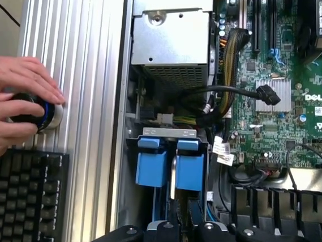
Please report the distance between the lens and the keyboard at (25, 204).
0.335 m

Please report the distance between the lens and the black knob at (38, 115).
0.340 m

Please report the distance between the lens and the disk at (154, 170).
0.181 m

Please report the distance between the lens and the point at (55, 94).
0.360 m

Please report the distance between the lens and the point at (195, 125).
0.249 m

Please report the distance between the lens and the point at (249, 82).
0.307 m

